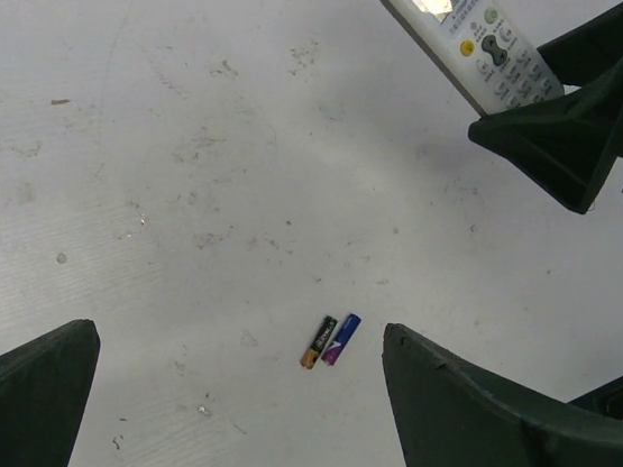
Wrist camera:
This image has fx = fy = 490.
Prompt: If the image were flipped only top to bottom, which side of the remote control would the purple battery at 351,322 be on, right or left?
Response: left

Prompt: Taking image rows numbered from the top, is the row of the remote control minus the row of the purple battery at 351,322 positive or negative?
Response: negative

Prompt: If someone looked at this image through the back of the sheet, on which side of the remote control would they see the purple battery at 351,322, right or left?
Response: right

